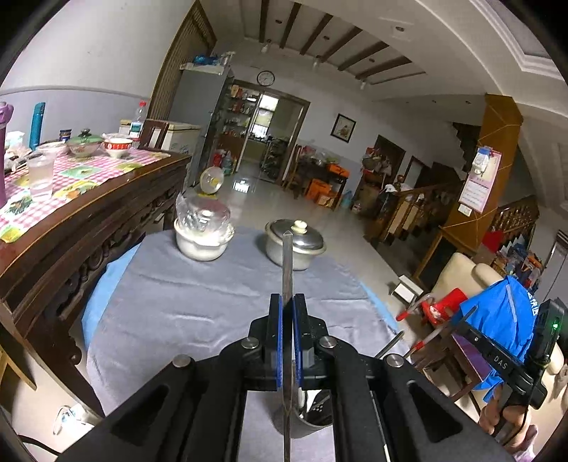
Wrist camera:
How far is the flat metal handle seen at column 288, row 256 from where the picture was taken? Use metres. Digits only. -> 0.13
Which is nearer to us in this shot, the surface at column 403, row 129 or the round table seen at column 170, row 302? -> round table seen at column 170, row 302
The surface at column 419, row 406 — depth? Use metres. Digits only. -> 0.05
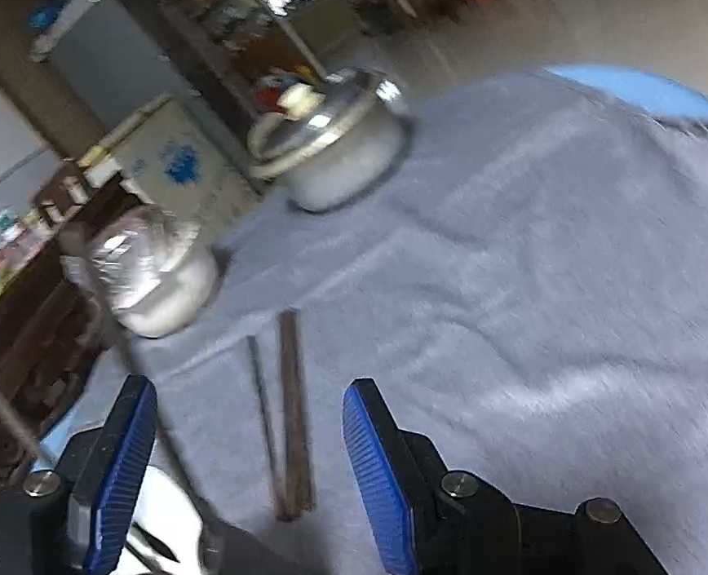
How far is the surface at column 488, row 137 from where the picture was taken? Use metres. Digits only. -> 0.53
Which is nearer to us in this shot, the loose chopsticks seen at column 290, row 415 or the surface at column 143, row 417? -> surface at column 143, row 417
The surface at column 293, row 396 — depth? Use metres. Digits only. -> 0.40
